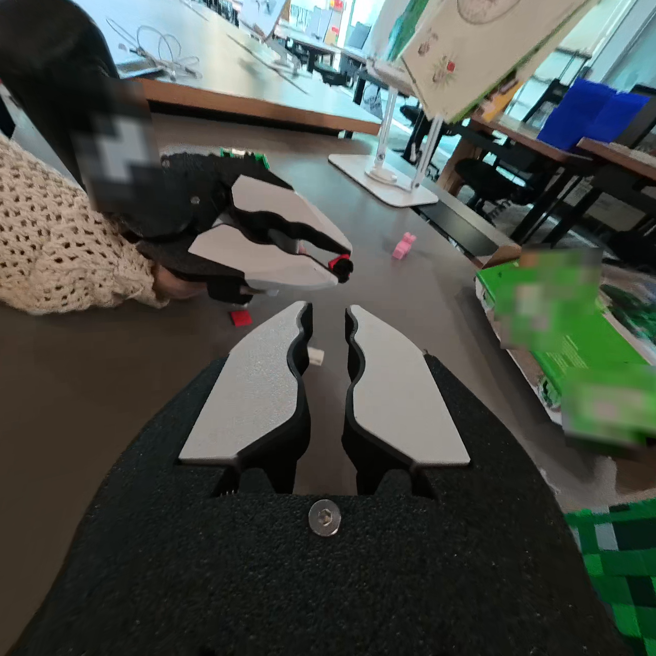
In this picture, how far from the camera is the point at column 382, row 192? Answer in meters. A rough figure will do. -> Roughly 0.54 m from the viewpoint.
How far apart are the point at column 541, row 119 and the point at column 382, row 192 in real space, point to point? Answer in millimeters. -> The distance is about 2431 mm.
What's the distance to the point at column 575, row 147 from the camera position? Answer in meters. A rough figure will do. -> 1.33 m.
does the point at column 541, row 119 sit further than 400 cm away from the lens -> No.
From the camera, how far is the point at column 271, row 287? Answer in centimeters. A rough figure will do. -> The depth is 17 cm.
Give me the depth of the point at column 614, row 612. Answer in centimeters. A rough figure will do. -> Its depth is about 10 cm.
